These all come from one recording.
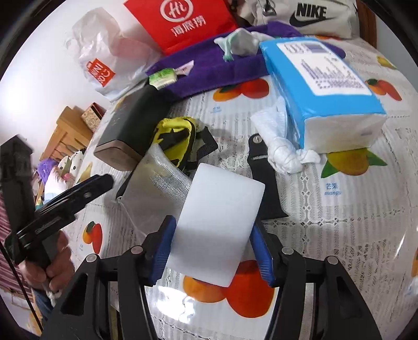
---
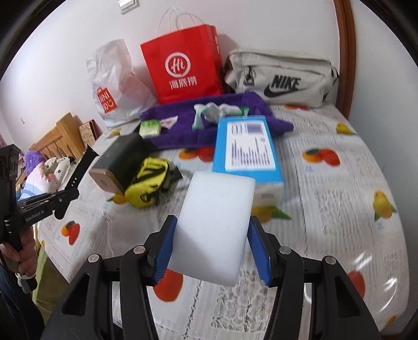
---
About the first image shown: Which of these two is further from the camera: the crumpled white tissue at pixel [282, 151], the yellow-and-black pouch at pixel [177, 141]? The yellow-and-black pouch
